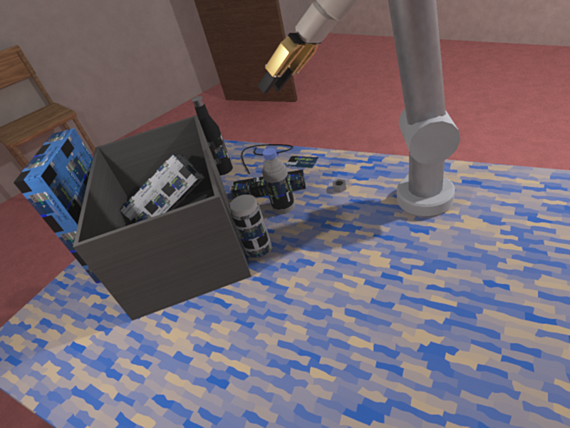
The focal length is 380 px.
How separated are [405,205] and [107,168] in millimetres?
723

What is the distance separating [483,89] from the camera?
8.197ft

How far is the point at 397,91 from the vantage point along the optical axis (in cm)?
272.3

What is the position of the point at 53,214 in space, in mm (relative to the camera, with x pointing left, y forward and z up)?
(460, 753, -1)

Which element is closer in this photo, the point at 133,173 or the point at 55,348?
the point at 55,348

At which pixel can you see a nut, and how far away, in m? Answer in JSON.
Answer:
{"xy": [339, 185], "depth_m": 0.954}

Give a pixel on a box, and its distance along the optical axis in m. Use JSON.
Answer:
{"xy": [163, 190], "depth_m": 0.911}

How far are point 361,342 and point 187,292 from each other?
14.24 inches

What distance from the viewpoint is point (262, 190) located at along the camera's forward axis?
3.286 feet

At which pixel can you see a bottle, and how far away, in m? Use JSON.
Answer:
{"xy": [213, 137], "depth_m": 1.057}

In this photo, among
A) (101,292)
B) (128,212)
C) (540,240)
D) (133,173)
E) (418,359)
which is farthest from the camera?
(133,173)

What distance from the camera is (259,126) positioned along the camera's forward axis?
2.750 meters

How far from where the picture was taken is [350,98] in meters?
2.798

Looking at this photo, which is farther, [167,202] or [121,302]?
[167,202]

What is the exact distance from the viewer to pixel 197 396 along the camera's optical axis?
632mm

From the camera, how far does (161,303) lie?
0.778 metres

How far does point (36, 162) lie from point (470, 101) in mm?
2440

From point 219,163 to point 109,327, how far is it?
1.743 feet

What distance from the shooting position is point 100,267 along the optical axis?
684mm

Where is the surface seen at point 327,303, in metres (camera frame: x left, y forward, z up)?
(-0.080, 0.718, -0.169)
